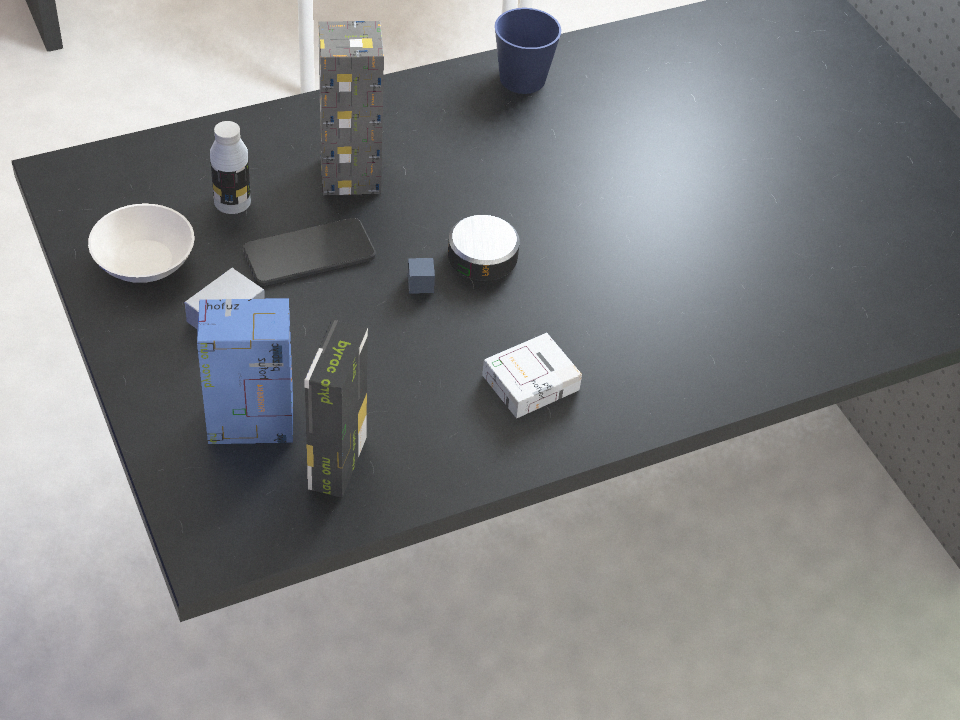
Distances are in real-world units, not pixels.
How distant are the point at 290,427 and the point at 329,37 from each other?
18.46 inches

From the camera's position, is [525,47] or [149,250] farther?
[525,47]

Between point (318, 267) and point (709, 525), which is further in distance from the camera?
point (709, 525)

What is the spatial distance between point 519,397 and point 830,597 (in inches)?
34.78

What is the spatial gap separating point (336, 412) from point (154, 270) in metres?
0.416

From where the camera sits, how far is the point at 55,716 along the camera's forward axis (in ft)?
7.148

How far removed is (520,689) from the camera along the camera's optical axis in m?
2.252

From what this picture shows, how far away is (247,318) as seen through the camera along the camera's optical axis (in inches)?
62.66

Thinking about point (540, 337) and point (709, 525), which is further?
point (709, 525)

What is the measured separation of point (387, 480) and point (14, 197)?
1447 millimetres

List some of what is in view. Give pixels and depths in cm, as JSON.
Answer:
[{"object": "box", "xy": [531, 375], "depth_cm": 174.9}, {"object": "bottle", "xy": [230, 169], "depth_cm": 187.3}]

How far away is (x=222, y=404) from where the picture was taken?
164.4 cm

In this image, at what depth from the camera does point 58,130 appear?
2.969 metres

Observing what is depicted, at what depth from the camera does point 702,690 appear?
2.270 metres

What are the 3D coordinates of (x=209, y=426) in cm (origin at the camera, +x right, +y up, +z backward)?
(-28.8, -7.1, -167.0)

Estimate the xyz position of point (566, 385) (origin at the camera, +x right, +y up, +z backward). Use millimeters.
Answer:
(97, -28, -1753)

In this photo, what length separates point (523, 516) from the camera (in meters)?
2.451

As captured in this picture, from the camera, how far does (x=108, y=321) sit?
1.800 meters
